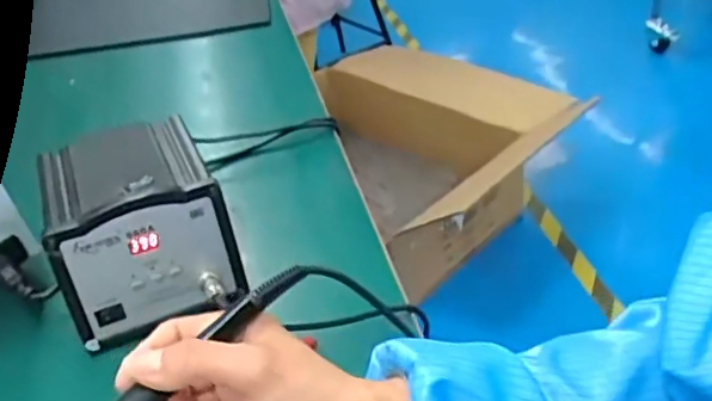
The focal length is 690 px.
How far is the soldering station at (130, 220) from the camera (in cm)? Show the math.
Endpoints: (80, 137), (150, 332)
True span ≈ 16.5 cm
Apparent span = √((150 - 80)² + (332 - 137)²) = 207 px
Depth = focal length × true span / apparent span = 690 × 16.5 / 207 = 55.0 cm
